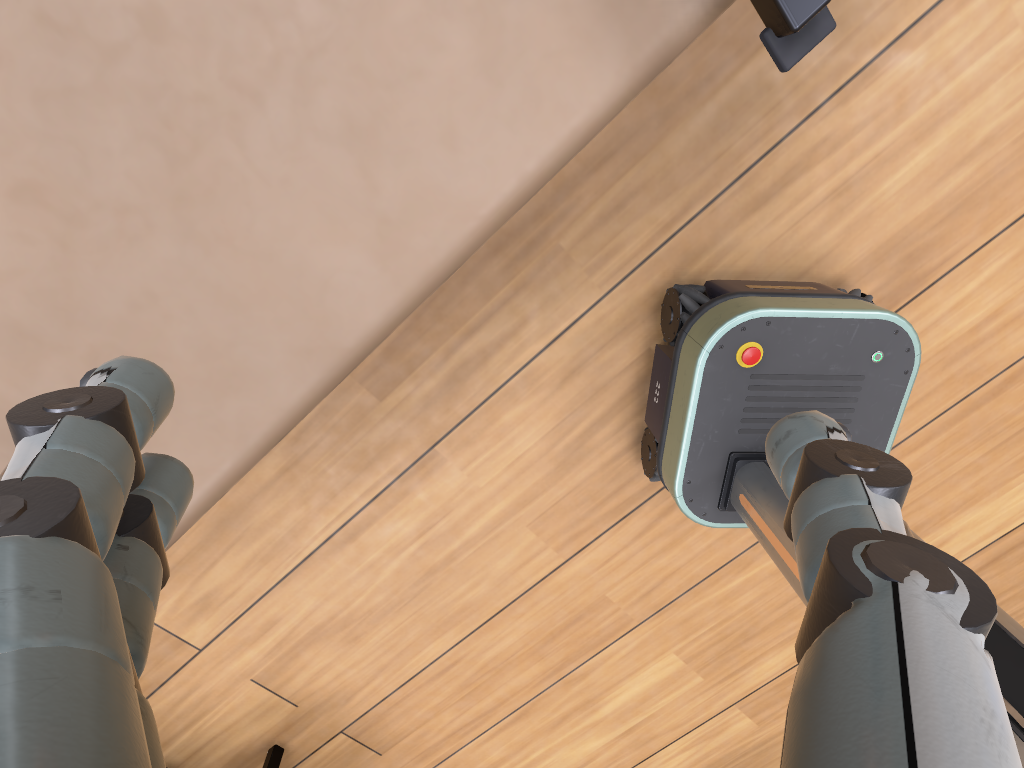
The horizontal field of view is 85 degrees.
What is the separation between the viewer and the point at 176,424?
373 millimetres

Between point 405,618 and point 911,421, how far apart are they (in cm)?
137.1

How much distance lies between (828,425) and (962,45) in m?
1.346

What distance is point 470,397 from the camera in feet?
4.083

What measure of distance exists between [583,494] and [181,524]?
106.0 centimetres

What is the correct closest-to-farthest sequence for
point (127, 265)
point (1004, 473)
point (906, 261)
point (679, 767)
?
point (127, 265) < point (906, 261) < point (1004, 473) < point (679, 767)

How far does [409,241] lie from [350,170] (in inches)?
1.99

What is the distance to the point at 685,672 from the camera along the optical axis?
164.0 centimetres

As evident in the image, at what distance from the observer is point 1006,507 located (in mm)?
1473

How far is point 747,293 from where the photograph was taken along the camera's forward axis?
1.023 metres

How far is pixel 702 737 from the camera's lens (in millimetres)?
1762

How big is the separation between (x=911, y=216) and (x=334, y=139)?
1267 millimetres

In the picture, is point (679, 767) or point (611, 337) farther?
point (679, 767)

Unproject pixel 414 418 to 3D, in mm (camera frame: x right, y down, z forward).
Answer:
(-221, 78, 1256)

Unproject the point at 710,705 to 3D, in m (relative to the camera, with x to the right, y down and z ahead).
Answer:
(0.609, 0.987, 1.704)

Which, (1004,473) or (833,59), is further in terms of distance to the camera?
(1004,473)

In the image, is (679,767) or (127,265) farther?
(679,767)

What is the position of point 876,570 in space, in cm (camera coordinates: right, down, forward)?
(5.0, 2.5, 7.6)

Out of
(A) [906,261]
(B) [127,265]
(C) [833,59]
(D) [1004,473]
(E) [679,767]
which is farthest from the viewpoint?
(E) [679,767]

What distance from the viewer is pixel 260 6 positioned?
0.285m

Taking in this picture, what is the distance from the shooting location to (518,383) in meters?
1.239

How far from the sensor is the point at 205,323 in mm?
347

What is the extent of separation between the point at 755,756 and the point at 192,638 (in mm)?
1765
